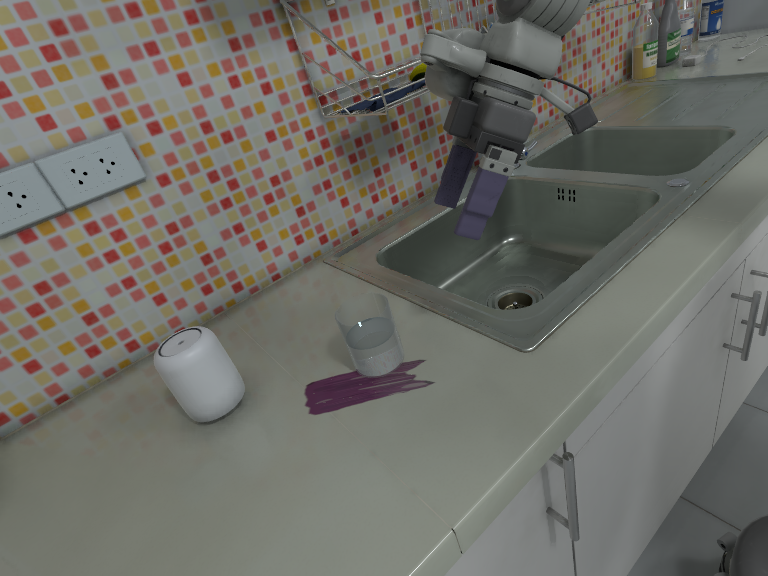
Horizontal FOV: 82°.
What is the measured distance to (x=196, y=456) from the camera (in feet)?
1.74

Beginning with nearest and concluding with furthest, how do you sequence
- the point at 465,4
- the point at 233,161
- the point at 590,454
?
the point at 590,454 < the point at 233,161 < the point at 465,4

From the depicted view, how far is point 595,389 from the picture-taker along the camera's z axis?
18.63 inches

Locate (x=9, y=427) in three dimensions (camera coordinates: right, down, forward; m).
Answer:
(-0.573, 0.214, 0.672)

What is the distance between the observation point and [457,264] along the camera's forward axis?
3.363ft

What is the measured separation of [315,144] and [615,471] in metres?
0.78

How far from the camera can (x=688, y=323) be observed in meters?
0.74

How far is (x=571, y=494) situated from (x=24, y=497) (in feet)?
2.21

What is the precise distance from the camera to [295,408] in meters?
0.55

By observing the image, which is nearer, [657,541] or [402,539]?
[402,539]

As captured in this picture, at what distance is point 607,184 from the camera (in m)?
0.86

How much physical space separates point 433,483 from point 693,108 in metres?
1.16

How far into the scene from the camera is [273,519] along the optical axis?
43.0cm

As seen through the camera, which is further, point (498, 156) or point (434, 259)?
point (434, 259)

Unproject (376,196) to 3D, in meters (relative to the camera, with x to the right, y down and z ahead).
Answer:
(-0.017, -0.202, 0.968)

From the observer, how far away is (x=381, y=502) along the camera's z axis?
415 mm

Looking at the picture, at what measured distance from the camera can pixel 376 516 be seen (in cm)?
40.4

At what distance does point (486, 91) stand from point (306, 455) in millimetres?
426

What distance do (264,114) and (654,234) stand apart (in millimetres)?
667

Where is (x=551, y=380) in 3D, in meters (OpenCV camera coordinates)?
(0.184, 0.102, 0.483)

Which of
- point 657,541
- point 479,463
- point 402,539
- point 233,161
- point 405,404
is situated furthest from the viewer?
point 657,541

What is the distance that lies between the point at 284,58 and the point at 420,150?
36.1 cm
